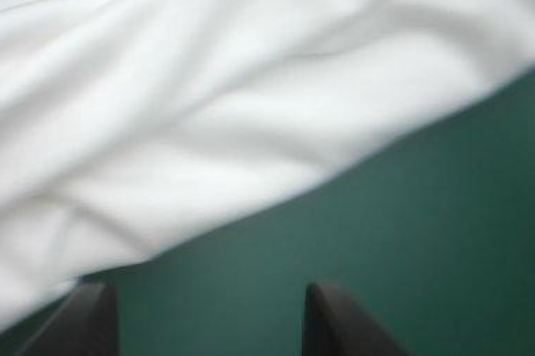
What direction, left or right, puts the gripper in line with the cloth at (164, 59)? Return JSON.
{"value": "left"}
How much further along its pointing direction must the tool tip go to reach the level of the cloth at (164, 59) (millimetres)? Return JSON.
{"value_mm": 181}
